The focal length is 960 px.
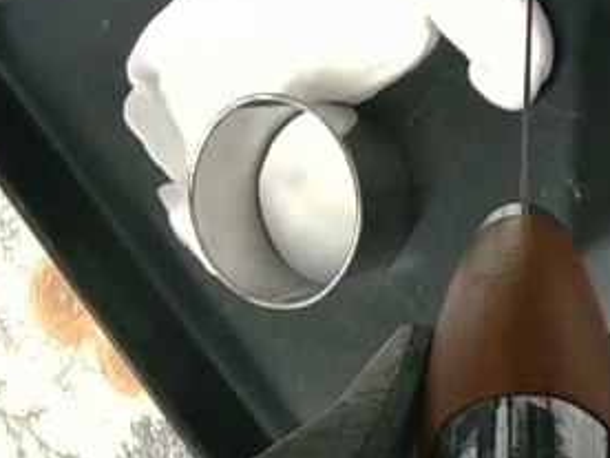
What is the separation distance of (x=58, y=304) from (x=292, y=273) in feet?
0.429

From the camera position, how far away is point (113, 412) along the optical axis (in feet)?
1.410

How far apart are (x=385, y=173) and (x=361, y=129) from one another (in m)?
0.018

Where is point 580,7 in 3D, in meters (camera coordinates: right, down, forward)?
(0.086, -0.070, 0.291)

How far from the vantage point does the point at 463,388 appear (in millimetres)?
111

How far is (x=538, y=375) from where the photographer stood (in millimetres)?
109

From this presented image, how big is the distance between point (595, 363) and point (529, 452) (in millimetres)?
20

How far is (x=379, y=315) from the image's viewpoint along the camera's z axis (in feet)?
1.138

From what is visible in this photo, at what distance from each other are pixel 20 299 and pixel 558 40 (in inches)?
10.64

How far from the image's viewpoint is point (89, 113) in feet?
1.375

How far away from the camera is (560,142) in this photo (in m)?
0.299

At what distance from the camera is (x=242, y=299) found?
383 mm

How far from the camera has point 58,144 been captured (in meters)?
0.431

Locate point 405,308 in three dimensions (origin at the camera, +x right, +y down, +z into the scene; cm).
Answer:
(3.6, 2.8, 34.0)

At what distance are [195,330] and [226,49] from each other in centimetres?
11.2

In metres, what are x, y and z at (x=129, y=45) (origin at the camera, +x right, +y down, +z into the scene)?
(-0.066, -0.073, 0.403)

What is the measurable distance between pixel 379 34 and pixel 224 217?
8.5 cm

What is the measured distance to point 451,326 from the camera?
0.417 feet
